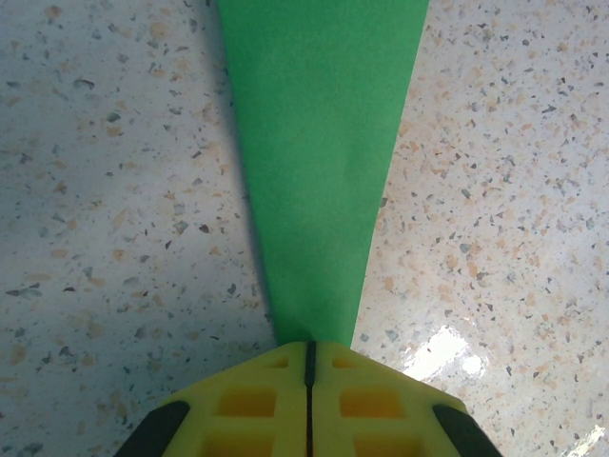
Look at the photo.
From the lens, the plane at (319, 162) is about 9.8 cm away.
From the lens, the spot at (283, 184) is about 9.6 cm away.
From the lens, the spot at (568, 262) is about 11.4 cm away.
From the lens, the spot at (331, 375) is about 7.3 cm away.
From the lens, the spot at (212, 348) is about 9.1 cm away.
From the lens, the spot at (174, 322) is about 9.0 cm away.
